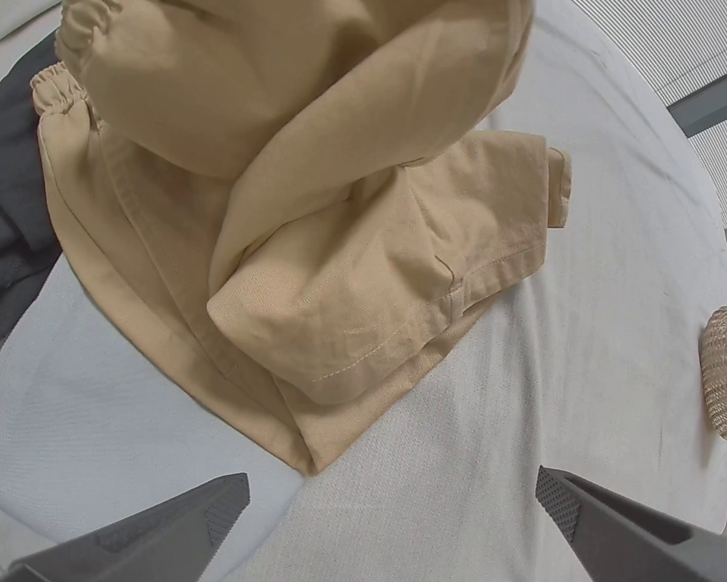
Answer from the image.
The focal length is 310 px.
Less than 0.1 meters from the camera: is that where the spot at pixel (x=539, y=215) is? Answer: No.
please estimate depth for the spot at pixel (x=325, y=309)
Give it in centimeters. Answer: It's 10 centimeters away.
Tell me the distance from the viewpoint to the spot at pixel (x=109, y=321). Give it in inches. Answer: The depth is 4 inches.
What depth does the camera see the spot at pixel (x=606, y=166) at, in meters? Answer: The camera is 0.34 meters from the spot at pixel (x=606, y=166).
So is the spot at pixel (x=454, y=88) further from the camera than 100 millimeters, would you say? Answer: No.
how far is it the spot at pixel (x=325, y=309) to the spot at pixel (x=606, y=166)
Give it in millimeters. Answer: 455 millimeters or so.
